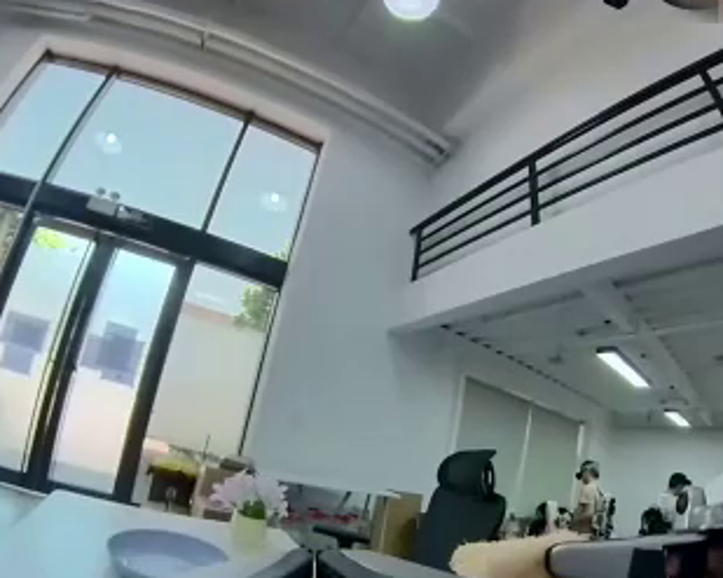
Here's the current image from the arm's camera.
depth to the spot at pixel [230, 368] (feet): 10.1
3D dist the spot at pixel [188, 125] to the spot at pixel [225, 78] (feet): 2.2
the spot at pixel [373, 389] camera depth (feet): 11.3
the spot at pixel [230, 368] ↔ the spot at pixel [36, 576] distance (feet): 9.5
